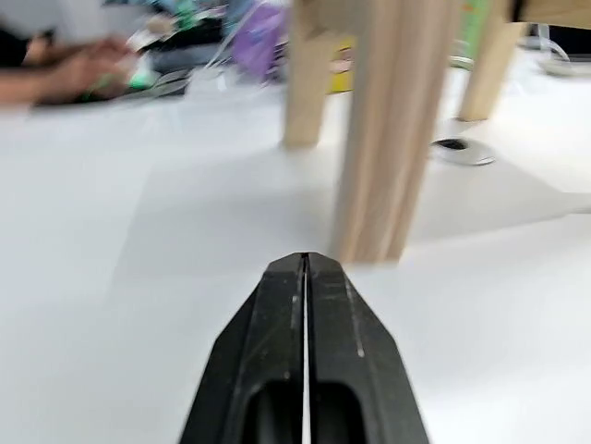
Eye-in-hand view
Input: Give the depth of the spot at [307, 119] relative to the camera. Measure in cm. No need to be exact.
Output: 27 centimetres
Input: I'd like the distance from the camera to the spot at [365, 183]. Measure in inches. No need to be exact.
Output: 5 inches
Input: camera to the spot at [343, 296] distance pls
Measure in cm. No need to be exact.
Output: 7 centimetres
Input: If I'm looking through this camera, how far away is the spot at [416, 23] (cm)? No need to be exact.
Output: 10 centimetres
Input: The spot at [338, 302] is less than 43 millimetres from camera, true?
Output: no
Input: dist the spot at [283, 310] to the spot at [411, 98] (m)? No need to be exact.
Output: 0.10 metres
